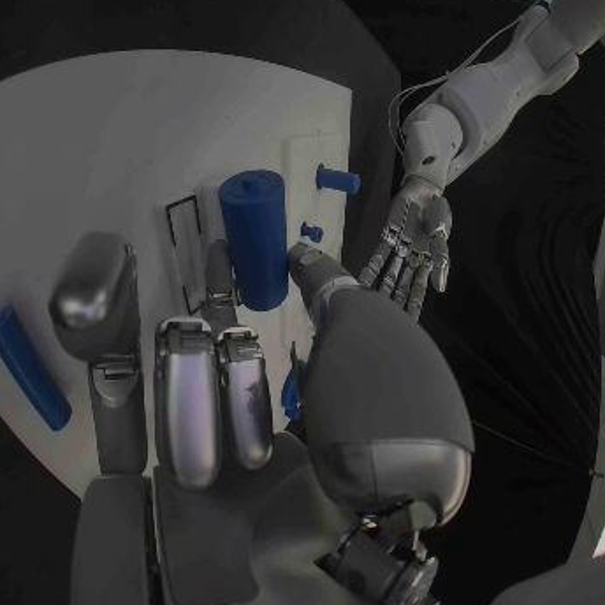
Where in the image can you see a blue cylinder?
[255, 238]

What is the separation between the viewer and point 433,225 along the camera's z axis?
27.1cm

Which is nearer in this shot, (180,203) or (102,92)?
(102,92)

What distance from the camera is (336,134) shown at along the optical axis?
258 millimetres

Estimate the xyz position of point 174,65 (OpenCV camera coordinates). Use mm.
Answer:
(-63, -100, 88)

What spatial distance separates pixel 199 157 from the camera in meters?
0.119

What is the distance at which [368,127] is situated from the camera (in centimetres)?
35.4

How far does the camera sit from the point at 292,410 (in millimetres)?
332

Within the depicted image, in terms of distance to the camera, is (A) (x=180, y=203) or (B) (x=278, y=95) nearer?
(A) (x=180, y=203)

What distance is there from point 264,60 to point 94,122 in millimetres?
128

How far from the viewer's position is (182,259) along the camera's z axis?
0.126 metres

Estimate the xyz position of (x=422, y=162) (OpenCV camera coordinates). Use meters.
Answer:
(0.188, -0.168, 0.316)

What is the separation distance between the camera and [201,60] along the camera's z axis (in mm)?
99

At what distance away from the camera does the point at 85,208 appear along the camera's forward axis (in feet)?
0.241

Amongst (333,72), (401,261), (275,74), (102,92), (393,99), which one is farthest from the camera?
(393,99)

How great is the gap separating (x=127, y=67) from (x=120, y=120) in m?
0.021

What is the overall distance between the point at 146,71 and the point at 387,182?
579 mm

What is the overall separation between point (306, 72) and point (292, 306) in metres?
0.197
